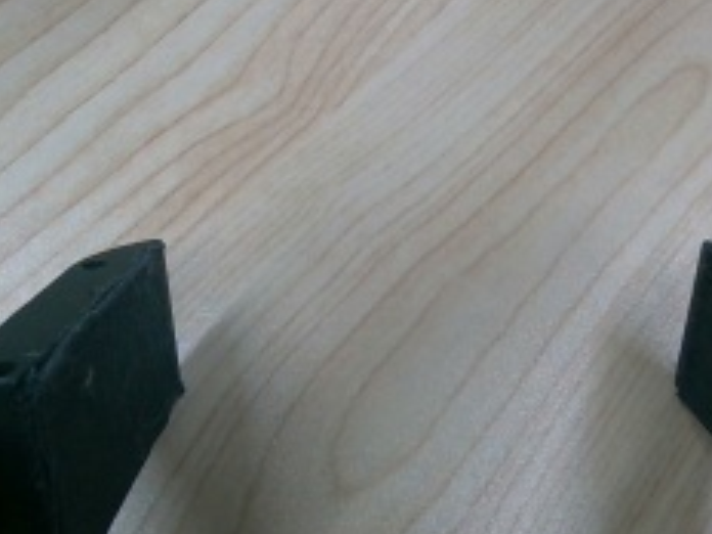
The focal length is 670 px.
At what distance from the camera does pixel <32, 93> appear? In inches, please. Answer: ~5.1 inches
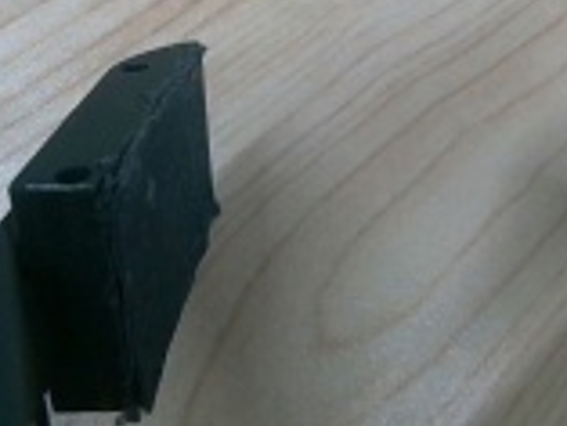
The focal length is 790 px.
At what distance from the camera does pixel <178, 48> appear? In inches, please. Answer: ~3.7 inches
